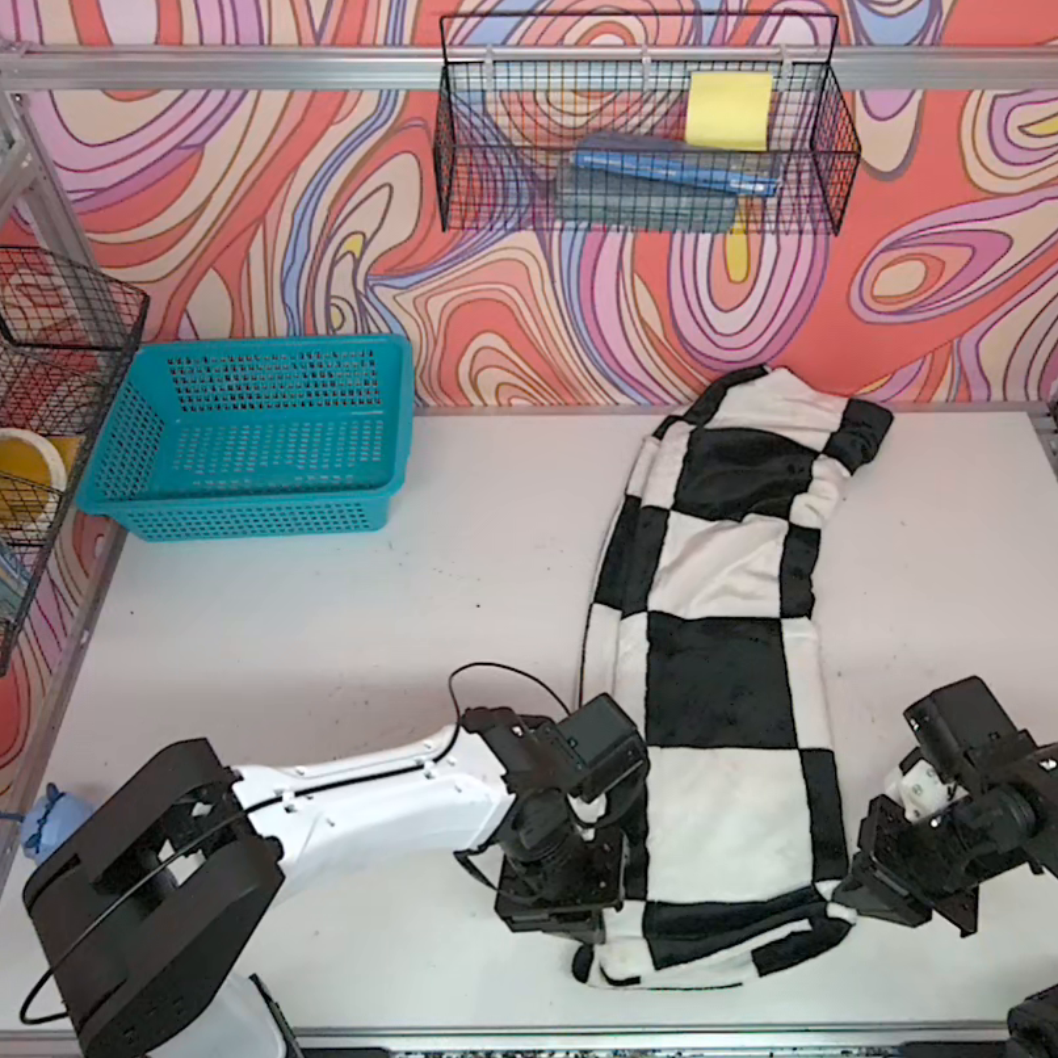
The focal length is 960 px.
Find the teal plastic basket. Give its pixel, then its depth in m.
(326, 445), 1.194 m
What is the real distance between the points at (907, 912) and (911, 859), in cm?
4.5
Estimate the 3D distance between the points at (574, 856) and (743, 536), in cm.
46.5
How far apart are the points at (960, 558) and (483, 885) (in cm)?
67.1
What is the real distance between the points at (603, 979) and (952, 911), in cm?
27.8
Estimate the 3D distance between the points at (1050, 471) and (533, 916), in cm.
84.1
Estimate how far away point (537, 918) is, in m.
0.73
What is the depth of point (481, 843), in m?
0.60
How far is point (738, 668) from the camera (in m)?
0.98
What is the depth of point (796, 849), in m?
0.86
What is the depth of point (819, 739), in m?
0.94
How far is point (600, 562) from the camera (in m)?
1.06
